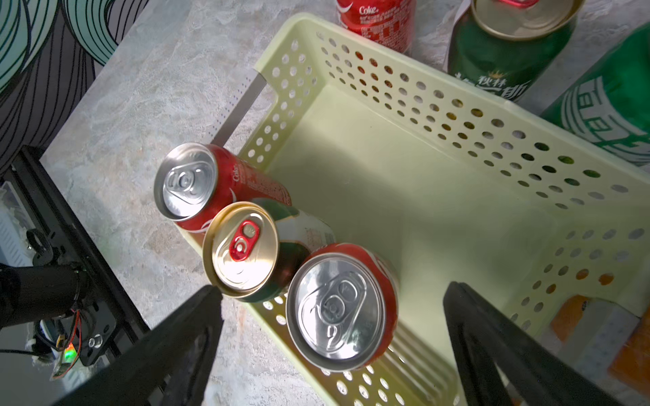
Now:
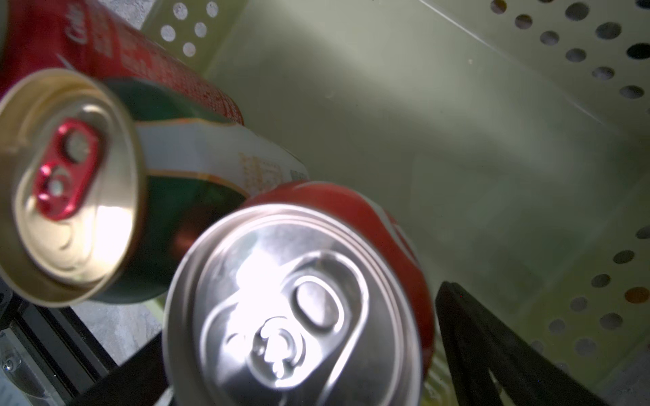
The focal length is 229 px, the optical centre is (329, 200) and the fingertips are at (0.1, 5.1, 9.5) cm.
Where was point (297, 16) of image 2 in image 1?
[325, 136]
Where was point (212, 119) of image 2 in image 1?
[294, 214]
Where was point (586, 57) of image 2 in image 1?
[511, 175]
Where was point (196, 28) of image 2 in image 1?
[265, 147]
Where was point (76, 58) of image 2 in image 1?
[234, 188]
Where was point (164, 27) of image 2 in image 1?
[250, 151]
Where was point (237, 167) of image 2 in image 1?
[305, 235]
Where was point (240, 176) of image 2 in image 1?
[306, 239]
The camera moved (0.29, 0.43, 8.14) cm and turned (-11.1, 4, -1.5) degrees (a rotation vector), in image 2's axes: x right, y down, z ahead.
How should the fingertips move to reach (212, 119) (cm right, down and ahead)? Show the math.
Match in image 1: (294, 214)
Lens distortion: small
Without the rotation = (294, 214) rotated by (11.1, -4, 1.5) degrees = (277, 168)
Parallax in x = 277 - 212 = 65 px
Pixels from centre = 277 - 329 = -52 px
Depth = (focal length × move right - pixels from centre × move ahead) / parallax = (229 × 0.29 - (-52) × 8.14) / 65 = (66.41 - (-423.28)) / 65 = 489.69 / 65 = 7.5 cm
Right of the camera ≈ -3.8 cm
Down from the camera ≈ -2.5 cm
Offset = (right, down, depth) - fingertips = (-3.8, -2.5, 7.5) - (0.1, 5.1, 9.5) = (-3.9, -7.6, -2.0) cm
Between the fingers? no
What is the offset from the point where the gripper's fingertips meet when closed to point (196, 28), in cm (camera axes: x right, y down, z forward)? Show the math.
Match in image 1: (265, 147)
Lens distortion: small
Without the rotation = (265, 147) rotated by (11.1, -4, 1.5) degrees = (244, 93)
Parallax in y = 93 - 28 = 65 px
Pixels from centre = 93 - 200 = -107 px
Depth = (focal length × move down - pixels from centre × move ahead) / parallax = (229 × 0.43 - (-107) × 8.14) / 65 = (98.47 - (-870.98)) / 65 = 969.45 / 65 = 14.9 cm
Right of the camera ≈ -8.7 cm
Down from the camera ≈ -10.5 cm
Offset = (right, down, depth) - fingertips = (-8.7, -10.5, 14.9) - (0.1, 5.1, 9.5) = (-8.8, -15.6, 5.4) cm
Between the fingers? no
